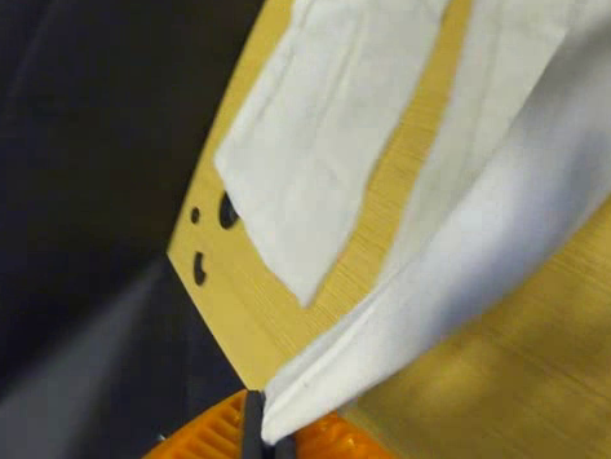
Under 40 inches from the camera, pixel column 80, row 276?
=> yep
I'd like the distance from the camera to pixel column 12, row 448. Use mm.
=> Around 399 millimetres.
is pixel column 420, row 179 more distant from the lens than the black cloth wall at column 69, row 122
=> nope
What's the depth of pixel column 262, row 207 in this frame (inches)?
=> I'd estimate 16.3 inches.
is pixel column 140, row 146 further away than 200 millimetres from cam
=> yep
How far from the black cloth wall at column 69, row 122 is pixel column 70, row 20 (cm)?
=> I get 12.8 centimetres.
